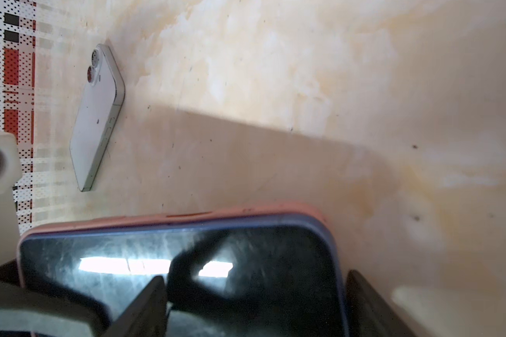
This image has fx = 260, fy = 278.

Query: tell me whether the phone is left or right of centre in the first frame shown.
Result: left
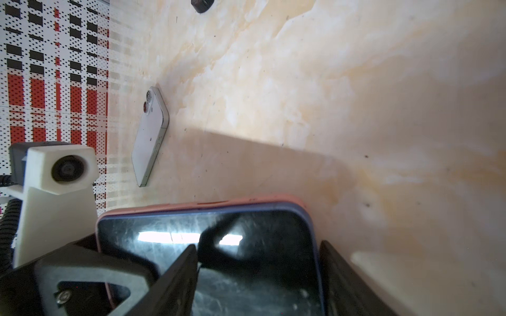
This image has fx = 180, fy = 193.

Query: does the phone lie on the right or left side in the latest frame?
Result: left
